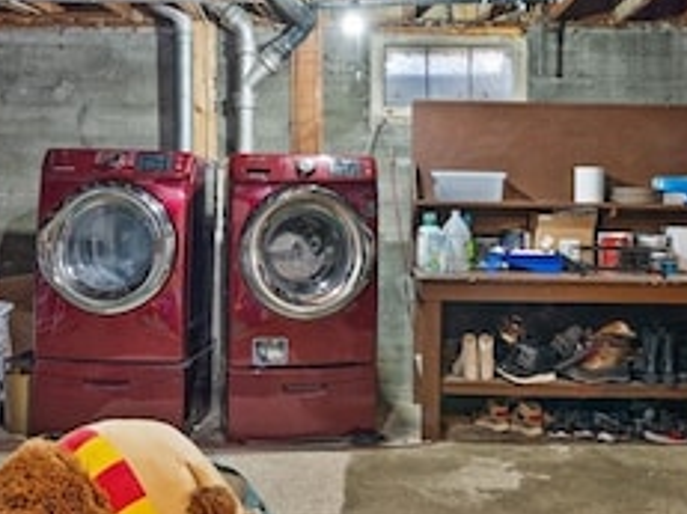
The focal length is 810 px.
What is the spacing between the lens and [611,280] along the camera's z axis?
3.98 metres

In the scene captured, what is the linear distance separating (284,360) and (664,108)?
2.61m

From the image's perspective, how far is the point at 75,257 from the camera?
4193mm

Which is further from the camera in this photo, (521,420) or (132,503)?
(521,420)

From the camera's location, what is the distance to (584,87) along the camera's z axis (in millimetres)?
4776

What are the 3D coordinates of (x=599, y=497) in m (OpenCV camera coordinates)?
(1.06, 0.98, 3.32)

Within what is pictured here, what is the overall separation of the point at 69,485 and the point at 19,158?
3790 millimetres

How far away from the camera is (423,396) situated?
163 inches

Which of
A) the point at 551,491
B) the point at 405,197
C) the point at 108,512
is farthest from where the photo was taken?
the point at 405,197

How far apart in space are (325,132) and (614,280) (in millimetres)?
1960

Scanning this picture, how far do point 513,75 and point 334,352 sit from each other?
81.9 inches

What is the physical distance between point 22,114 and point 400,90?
2308 millimetres

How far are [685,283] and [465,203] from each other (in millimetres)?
1212

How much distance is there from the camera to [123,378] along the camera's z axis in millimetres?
4017

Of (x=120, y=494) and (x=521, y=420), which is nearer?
(x=120, y=494)

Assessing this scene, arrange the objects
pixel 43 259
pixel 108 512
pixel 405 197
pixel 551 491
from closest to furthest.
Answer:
pixel 108 512
pixel 551 491
pixel 43 259
pixel 405 197

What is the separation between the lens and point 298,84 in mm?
4909

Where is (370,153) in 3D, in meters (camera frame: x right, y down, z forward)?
(0.18, -0.65, 4.89)

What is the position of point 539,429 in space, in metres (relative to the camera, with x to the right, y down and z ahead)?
(1.03, 0.88, 4.17)

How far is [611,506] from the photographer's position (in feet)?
10.6

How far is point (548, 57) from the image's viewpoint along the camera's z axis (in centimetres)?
480

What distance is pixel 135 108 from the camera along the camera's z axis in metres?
4.94

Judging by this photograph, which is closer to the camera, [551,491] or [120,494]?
[120,494]
